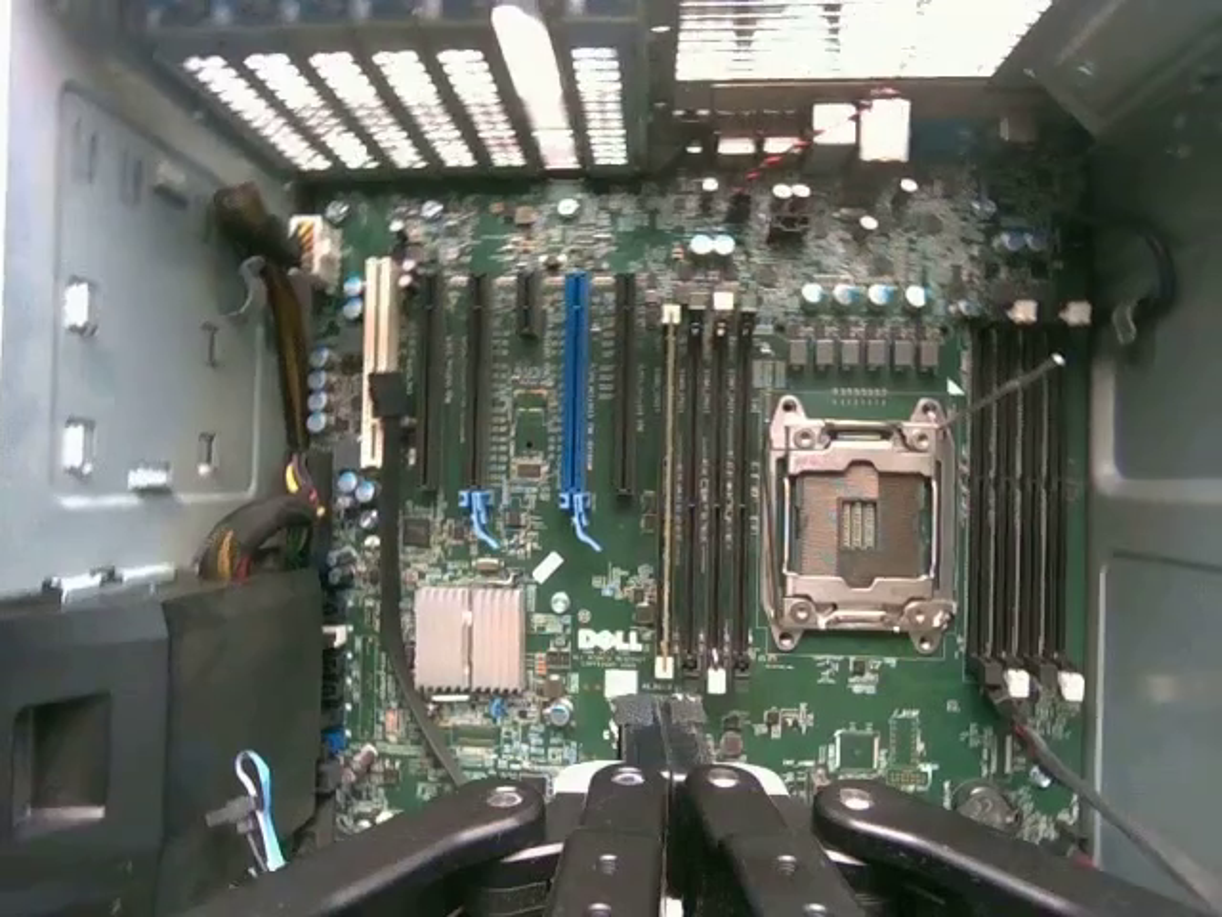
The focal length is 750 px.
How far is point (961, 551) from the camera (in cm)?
30.4
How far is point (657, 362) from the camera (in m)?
0.312
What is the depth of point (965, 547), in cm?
30.3
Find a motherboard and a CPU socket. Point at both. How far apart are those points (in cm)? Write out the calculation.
Motherboard: at (728, 469), depth ~ 30.9 cm
CPU socket: at (860, 491), depth ~ 30.3 cm
Difference in the image plane ~ 5.3 cm
Depth difference = 30.9 - 30.3 = 0.6 cm
Total distance = sqrt(difference in the image plane**2 + depth difference**2) = sqrt(5.3**2 + 0.6**2) = 5.3 cm
